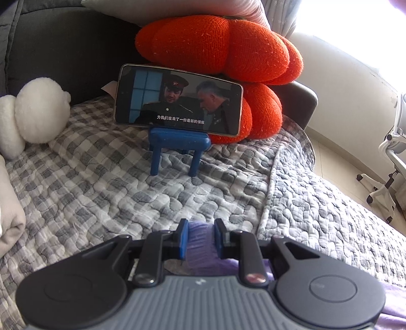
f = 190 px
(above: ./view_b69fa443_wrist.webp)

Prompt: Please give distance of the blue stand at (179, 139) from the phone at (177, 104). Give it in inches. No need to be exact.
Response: 2

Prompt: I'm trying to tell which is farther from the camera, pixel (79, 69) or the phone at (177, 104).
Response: pixel (79, 69)

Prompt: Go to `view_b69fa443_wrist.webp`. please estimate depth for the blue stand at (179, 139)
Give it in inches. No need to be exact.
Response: 8

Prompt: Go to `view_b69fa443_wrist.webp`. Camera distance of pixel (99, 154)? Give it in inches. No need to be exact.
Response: 9

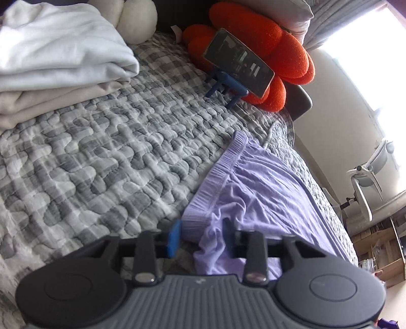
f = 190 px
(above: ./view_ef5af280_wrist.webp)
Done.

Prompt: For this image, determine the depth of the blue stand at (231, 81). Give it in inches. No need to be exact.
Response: 12

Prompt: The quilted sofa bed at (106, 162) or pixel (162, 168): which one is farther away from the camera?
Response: pixel (162, 168)

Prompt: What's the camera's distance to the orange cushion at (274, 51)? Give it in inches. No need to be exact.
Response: 14

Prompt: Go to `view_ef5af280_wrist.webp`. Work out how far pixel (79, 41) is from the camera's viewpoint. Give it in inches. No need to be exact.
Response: 4

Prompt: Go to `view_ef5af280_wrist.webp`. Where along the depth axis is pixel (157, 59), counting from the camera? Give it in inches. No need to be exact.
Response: 12

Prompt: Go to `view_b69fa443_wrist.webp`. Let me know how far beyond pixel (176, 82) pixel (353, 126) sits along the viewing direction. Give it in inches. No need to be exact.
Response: 48

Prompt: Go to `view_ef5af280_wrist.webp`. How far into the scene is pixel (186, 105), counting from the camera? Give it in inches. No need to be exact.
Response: 12

